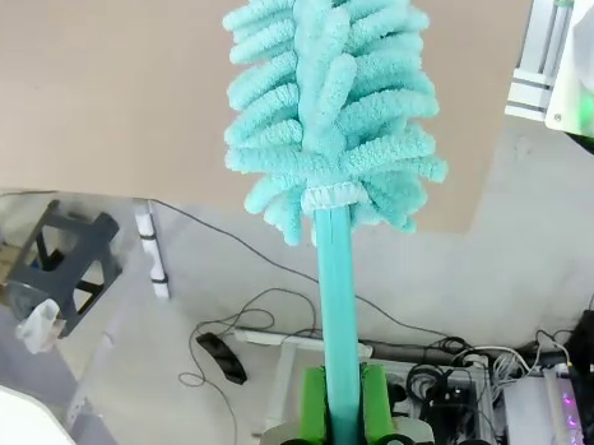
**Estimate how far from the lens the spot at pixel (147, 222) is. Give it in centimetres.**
164.9 cm

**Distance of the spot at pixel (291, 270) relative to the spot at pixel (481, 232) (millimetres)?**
691 mm

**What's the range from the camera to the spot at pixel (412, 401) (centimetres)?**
162.5 cm

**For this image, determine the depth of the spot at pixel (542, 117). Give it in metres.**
0.493 m

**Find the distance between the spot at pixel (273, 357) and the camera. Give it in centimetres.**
201.3 cm

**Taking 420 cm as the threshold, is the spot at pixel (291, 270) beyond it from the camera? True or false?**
False

